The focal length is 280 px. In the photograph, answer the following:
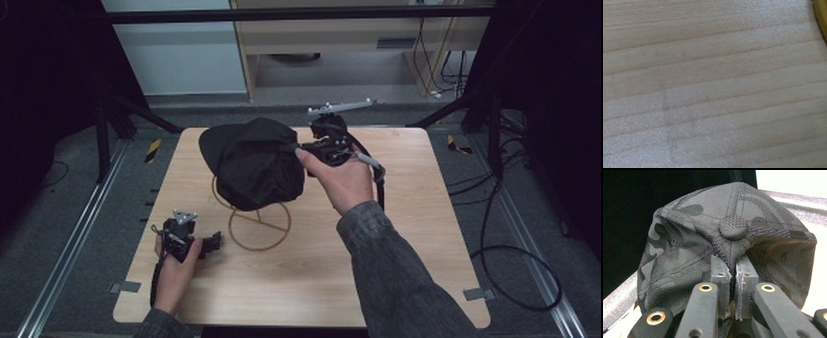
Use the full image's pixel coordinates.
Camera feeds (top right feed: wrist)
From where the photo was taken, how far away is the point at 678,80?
0.114 metres

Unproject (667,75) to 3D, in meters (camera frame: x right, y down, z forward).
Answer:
(-0.020, -0.003, 0.115)

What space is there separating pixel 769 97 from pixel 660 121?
0.045 metres

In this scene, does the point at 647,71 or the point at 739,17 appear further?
the point at 739,17

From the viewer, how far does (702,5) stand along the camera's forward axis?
139 millimetres

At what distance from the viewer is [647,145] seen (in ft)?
0.326

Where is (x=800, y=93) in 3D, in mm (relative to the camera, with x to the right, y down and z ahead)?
(33, 4, 119)

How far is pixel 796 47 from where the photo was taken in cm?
13.2

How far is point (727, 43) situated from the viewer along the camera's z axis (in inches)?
5.01

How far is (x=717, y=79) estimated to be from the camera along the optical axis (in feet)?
0.387

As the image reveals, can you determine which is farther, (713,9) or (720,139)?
(713,9)

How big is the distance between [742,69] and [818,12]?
51 millimetres

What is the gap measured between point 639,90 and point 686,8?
50mm

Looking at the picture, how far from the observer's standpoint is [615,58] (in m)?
0.116

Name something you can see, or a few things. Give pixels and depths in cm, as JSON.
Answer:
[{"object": "pale wooden tabletop", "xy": [652, 44], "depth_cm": 12.3}]

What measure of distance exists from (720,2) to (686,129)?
2.72 inches

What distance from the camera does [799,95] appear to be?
0.119 meters
